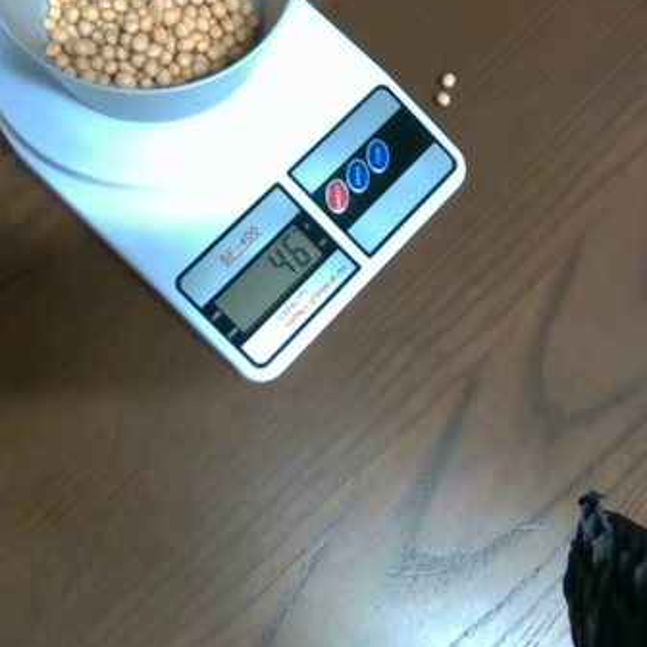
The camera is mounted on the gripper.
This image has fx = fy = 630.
[request] how far is the hand from the scale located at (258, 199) at the finger tips
Tell me briefly.
[reply] approx 20.9 centimetres
